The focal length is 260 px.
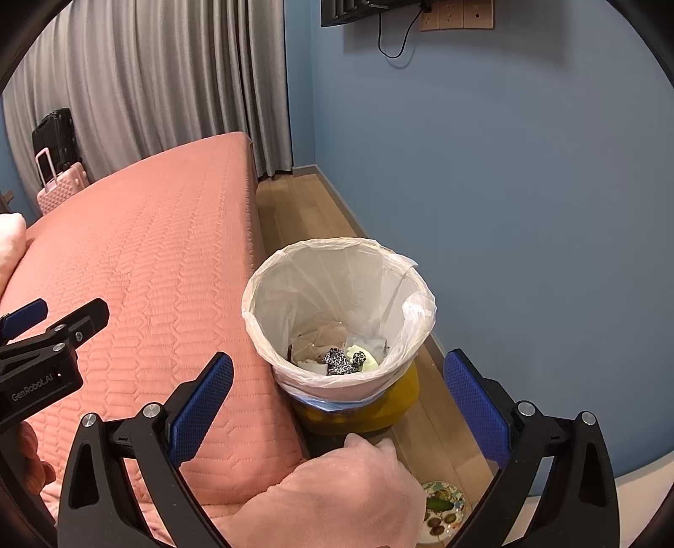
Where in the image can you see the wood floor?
[303,211]

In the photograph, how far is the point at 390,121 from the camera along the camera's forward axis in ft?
2.56

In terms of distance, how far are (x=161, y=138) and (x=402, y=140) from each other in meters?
1.69

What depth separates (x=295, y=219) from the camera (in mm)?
1475

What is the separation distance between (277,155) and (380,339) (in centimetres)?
179.6

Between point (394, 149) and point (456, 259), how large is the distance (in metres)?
0.45

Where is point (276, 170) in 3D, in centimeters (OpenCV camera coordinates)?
(-47.8, -89.1, 192.3)

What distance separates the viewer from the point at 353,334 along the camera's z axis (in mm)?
503

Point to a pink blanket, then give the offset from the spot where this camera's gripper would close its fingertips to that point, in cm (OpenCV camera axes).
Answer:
(337,498), offset (0.1, 15.8, 4.2)

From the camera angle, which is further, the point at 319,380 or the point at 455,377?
the point at 319,380

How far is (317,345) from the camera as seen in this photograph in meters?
0.47

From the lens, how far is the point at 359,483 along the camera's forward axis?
0.596ft

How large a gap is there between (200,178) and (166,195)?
0.408 feet

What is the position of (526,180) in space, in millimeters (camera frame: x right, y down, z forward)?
(383, -201, 385)

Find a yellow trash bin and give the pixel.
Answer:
(358, 415)

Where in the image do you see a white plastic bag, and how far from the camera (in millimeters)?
(337, 278), 499 millimeters

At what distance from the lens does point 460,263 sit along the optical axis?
67.6cm

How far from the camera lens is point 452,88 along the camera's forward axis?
0.46 metres

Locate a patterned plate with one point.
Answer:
(445,510)

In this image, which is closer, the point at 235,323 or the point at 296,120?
the point at 235,323

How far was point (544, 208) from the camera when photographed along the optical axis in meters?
0.36

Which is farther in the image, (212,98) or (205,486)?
(212,98)
